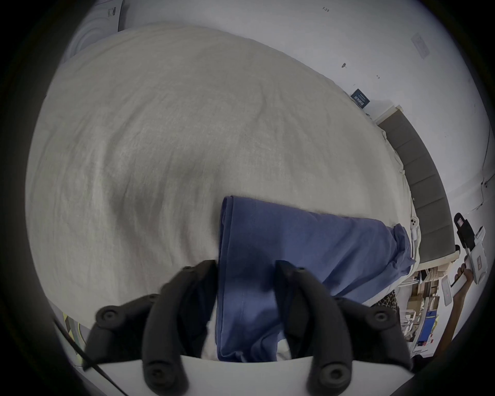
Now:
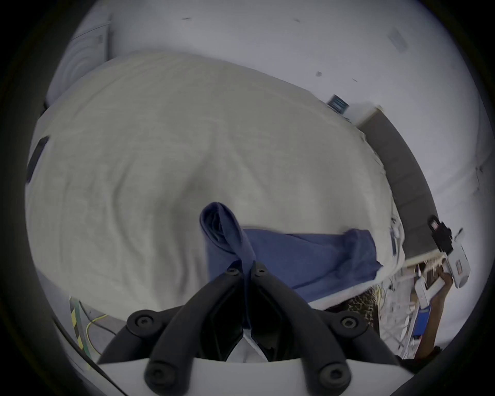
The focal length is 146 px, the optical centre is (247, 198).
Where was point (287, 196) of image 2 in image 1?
[349, 182]
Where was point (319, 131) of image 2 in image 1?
[354, 120]
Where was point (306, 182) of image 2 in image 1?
[359, 169]
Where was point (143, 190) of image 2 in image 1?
[167, 146]
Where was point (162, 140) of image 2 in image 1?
[199, 86]
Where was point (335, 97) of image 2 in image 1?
[358, 91]
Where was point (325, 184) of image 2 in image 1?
[371, 174]
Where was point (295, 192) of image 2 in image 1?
[354, 178]
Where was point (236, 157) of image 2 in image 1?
[298, 125]
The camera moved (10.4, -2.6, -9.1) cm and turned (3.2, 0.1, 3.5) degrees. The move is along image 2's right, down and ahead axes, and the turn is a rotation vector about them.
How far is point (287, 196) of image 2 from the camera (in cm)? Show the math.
Same point in image 1: (349, 182)
Lens distortion: too large to triangulate
Depth by eye ≈ 33.0 cm
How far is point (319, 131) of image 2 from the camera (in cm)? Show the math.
Same point in image 1: (354, 120)
Lens distortion: too large to triangulate
Depth by eye ≈ 54.4 cm
